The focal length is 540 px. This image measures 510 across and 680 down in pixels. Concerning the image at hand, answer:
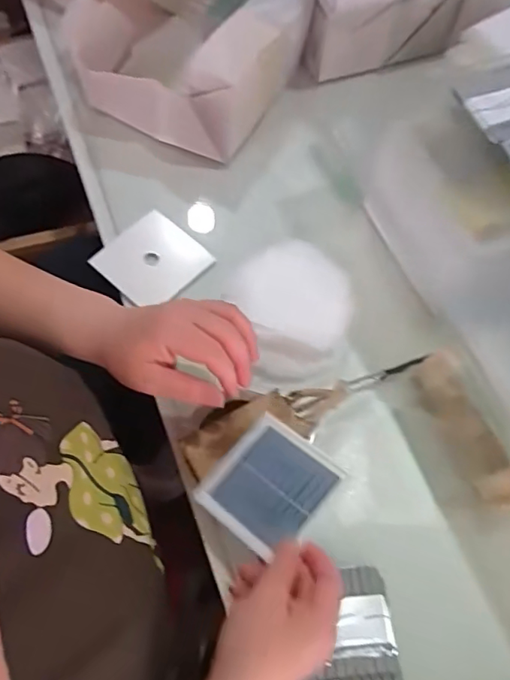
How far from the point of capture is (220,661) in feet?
1.100

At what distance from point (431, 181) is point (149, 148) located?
1.136 ft

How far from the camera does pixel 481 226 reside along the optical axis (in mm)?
495

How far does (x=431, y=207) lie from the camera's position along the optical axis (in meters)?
0.515

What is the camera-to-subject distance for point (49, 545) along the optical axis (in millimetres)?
288

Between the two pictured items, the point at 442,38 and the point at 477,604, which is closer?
the point at 477,604

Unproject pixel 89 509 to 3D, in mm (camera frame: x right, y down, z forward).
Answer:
(-107, 109, 335)

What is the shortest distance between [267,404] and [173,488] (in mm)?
408

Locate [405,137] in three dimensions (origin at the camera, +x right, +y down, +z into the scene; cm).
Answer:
(15.1, -20.2, 55.7)

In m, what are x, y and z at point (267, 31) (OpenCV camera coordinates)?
(0.013, -0.347, 0.627)

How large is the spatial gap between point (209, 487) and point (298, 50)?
58.1cm

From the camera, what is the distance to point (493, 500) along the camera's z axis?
0.451 m

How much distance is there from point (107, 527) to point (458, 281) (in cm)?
35.3

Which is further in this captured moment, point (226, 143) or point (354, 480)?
point (226, 143)

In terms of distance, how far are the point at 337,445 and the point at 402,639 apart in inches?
6.70

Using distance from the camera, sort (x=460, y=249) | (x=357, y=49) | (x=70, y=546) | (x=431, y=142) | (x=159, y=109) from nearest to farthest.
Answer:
1. (x=70, y=546)
2. (x=460, y=249)
3. (x=431, y=142)
4. (x=159, y=109)
5. (x=357, y=49)

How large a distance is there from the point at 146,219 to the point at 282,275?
16.8 cm

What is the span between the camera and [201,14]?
756 millimetres

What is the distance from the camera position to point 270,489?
429mm

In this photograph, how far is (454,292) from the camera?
0.479 metres

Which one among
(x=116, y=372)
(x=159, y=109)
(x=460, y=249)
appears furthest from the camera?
(x=159, y=109)

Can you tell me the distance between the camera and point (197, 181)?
0.646m

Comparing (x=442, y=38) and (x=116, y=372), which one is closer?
(x=116, y=372)
